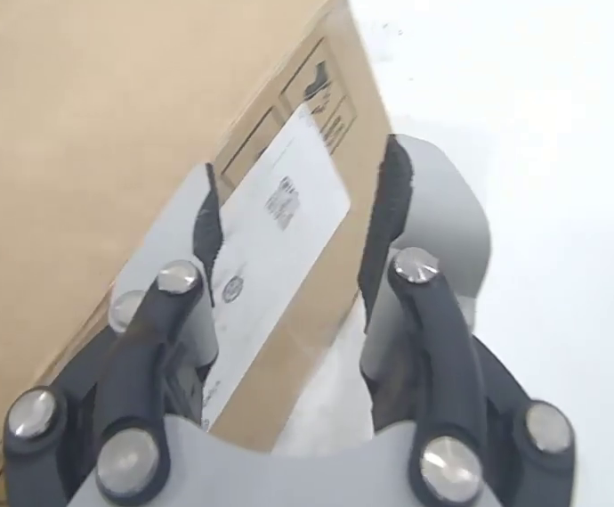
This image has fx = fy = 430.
[request] What is the depth value of the spot at pixel [107, 30]? Tell me briefly.
[reply] The depth is 13.7 cm.
[request] Is it the case that the spot at pixel [35, 358] is closer to the camera than the spot at pixel [391, 311]? Reply YES or NO.
[reply] NO.
[request] For this image, determine the depth of the spot at pixel [394, 437]. Tell me briefly.
[reply] I'd estimate 6.8 cm.
[request] Please compare the spot at pixel [287, 269] and the spot at pixel [249, 467] and say which is nearer to the camera. Tell me briefly.
[reply] Looks like the spot at pixel [249, 467].
[request] Based on this photo, what's the distance between the spot at pixel [394, 437] and the spot at pixel [287, 269]? Tell me briefly.
[reply] They're about 12.5 cm apart.
[request] How far away does the spot at pixel [93, 317] sit from the point where this was shot? Tell me briefly.
[reply] I'd estimate 12.0 cm.
[request] I want to know how far the spot at pixel [35, 358] is from the spot at pixel [391, 311]. Tell me briefly.
[reply] It comes to 9.7 cm.
